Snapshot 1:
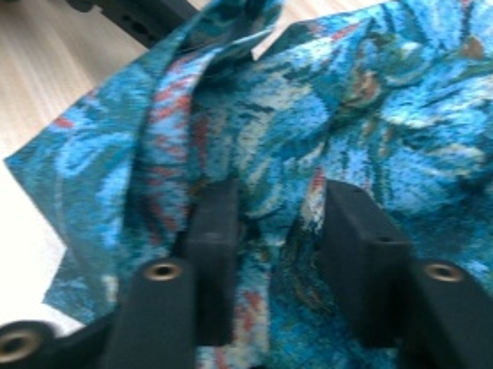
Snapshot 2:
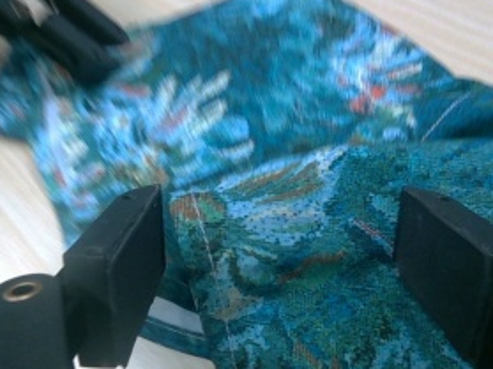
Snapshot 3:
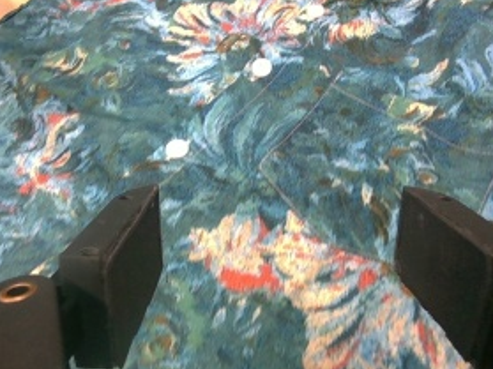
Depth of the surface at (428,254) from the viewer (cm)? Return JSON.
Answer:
{"result_cm": 8.7}
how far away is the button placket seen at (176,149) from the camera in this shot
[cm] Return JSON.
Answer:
{"result_cm": 21.5}
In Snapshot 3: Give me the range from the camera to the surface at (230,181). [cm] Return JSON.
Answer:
{"result_cm": 20.2}
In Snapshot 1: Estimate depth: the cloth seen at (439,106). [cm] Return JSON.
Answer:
{"result_cm": 9.8}
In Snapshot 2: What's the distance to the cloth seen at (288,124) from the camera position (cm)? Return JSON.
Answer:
{"result_cm": 17.8}
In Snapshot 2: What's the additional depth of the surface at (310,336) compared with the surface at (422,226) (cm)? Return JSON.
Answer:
{"result_cm": 2.4}
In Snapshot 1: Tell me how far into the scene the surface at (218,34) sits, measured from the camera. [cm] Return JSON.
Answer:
{"result_cm": 10.2}
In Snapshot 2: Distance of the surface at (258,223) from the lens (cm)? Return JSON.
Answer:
{"result_cm": 14.2}
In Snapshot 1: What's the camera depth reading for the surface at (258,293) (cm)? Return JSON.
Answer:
{"result_cm": 10.2}
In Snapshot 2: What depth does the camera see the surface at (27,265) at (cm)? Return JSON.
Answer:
{"result_cm": 15.8}
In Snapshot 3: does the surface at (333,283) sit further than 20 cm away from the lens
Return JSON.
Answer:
{"result": false}
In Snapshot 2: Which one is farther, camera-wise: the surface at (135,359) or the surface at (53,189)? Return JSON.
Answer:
{"result": "surface at (53,189)"}
